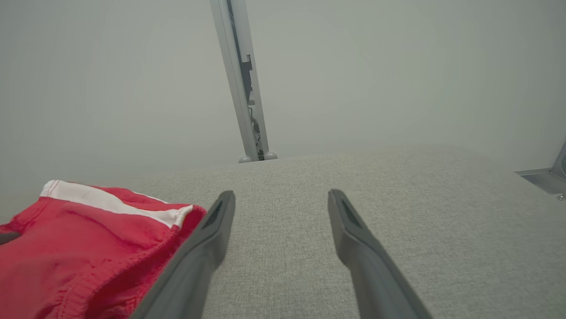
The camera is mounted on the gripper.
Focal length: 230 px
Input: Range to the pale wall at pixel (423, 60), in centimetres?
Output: Roughly 58.4 cm from the viewpoint.
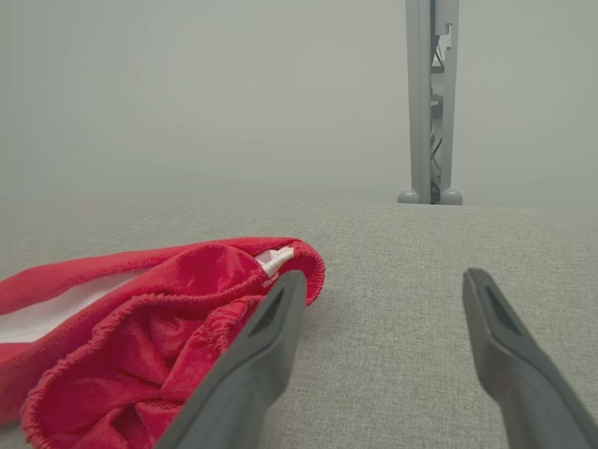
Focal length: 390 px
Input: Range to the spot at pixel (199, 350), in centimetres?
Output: Roughly 19.6 cm from the viewpoint.
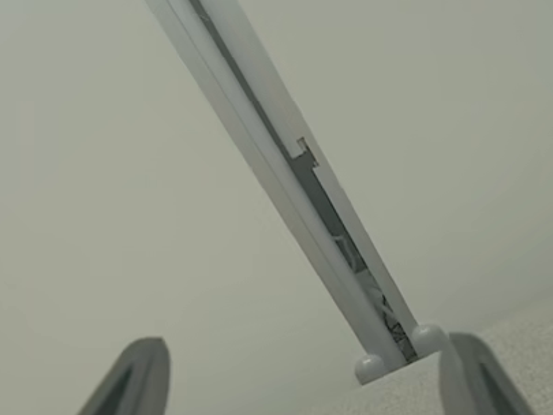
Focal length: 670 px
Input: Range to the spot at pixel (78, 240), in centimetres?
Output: Roughly 77.5 cm from the viewpoint.
